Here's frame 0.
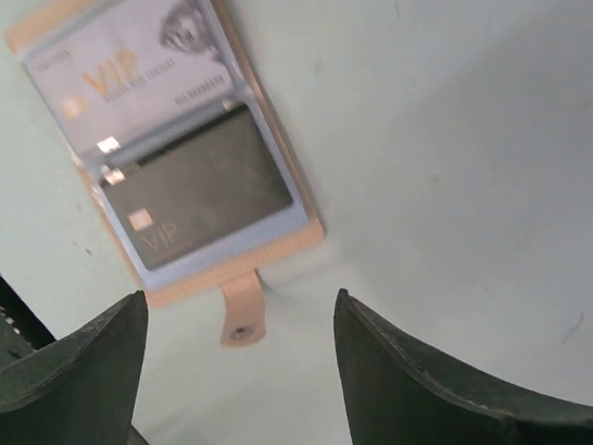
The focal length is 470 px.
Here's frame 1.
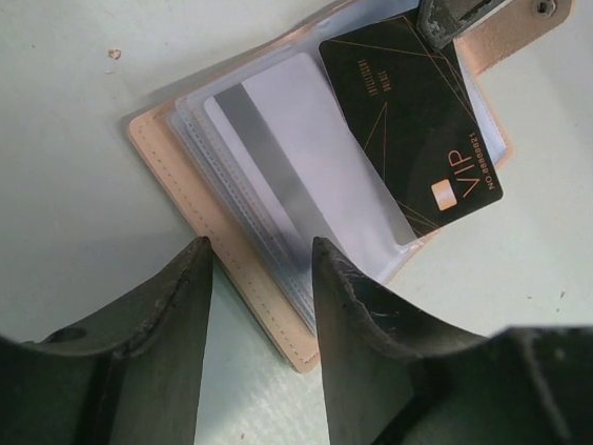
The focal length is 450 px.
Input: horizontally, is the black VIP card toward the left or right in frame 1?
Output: Right
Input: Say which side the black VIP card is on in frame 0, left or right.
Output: Left
